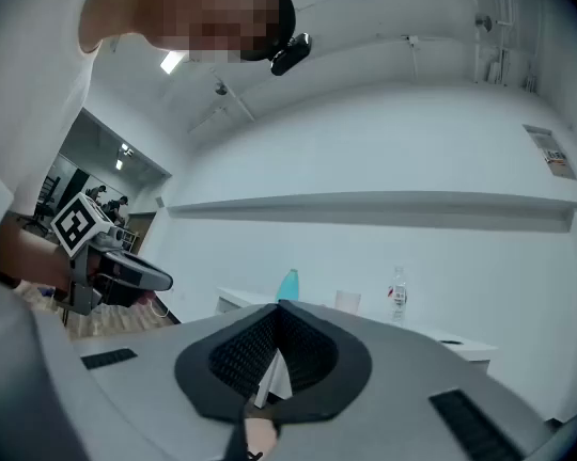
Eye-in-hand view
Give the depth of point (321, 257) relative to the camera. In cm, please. Maybe 110.6 centimeters.
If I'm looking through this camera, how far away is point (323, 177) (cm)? It's about 119.3 centimeters away.
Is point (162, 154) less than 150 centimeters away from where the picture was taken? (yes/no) No
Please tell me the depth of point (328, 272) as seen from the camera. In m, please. About 1.040 meters.
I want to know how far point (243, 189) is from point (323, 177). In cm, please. 86.3 centimeters or so.
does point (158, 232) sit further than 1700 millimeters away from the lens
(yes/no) Yes
